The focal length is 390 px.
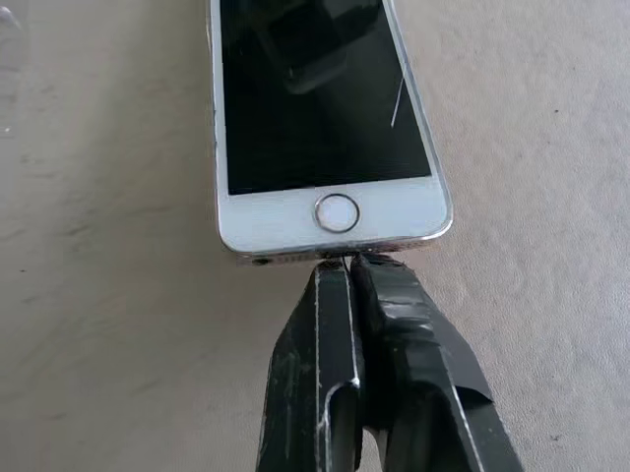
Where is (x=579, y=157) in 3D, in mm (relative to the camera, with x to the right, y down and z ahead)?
(87, -25, 124)

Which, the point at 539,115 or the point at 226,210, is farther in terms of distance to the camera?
the point at 539,115

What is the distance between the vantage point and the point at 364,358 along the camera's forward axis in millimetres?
67

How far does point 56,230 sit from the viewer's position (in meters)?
0.108

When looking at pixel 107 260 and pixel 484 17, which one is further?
pixel 484 17

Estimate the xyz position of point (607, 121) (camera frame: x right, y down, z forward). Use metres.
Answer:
(0.100, -0.038, 0.129)

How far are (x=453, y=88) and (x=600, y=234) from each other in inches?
2.53

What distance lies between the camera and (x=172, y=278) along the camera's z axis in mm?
105

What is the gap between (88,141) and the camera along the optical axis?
0.382ft

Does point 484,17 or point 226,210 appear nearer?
point 226,210

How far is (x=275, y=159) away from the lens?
0.098 metres

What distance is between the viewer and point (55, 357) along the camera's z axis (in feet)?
0.325

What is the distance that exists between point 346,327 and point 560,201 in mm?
93

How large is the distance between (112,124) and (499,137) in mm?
121

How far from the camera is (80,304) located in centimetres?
10.3

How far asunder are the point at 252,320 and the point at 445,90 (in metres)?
0.096

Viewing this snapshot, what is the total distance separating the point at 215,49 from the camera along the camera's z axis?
10.7 centimetres

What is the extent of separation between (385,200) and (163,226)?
6.1cm

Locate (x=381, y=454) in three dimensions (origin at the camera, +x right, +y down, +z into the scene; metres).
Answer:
(0.012, 0.038, 0.066)

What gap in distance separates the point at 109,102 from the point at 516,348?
0.460 feet

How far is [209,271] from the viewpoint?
0.105 metres
